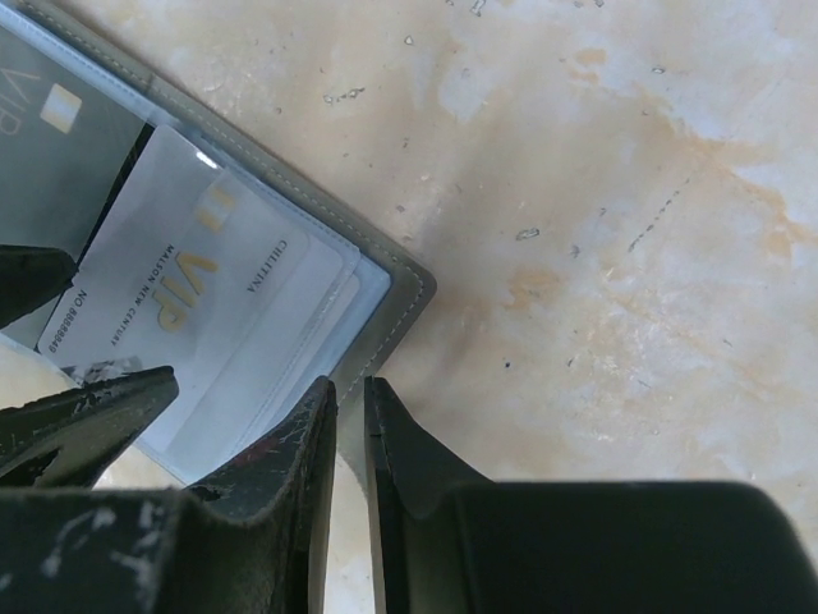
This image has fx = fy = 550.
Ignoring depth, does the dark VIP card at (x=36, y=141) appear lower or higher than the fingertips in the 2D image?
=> Higher.
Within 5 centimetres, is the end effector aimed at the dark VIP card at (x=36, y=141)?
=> Nope.
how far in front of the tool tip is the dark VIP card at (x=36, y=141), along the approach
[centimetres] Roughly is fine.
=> 6
